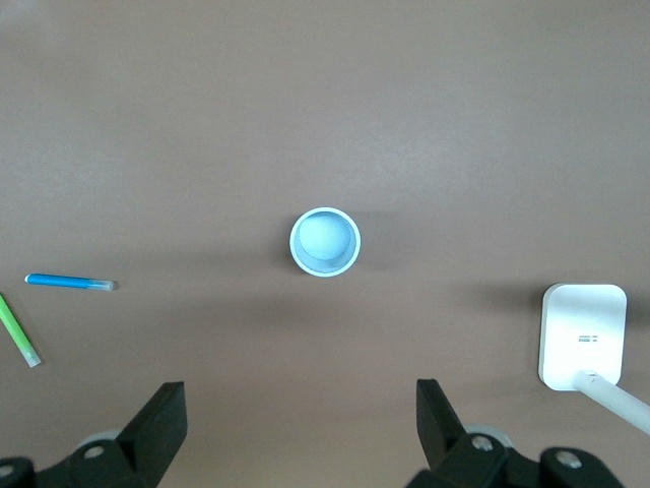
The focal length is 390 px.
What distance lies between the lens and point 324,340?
616mm

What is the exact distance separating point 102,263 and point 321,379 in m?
0.388

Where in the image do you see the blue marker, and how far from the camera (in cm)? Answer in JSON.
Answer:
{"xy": [69, 282], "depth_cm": 60.2}

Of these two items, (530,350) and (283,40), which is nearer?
(283,40)

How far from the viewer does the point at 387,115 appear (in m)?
0.574

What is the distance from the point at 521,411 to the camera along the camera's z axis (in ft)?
2.053

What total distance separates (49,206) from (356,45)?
1.717 feet

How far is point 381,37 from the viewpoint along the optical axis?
0.561m

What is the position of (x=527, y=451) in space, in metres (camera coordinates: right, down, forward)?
(0.326, 0.336, 0.634)

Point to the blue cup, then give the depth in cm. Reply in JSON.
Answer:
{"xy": [326, 242], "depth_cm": 59.1}

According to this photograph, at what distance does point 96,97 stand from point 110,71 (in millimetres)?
42

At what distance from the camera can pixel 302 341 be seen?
61.7 centimetres

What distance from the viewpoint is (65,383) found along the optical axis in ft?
2.068

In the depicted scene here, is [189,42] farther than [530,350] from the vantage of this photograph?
No

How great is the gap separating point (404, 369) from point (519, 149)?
376 mm

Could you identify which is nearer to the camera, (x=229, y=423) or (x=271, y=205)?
(x=271, y=205)

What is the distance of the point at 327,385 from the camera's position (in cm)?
62.5

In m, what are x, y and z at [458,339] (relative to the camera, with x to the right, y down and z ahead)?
(0.205, 0.146, 0.613)

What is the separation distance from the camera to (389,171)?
584 mm
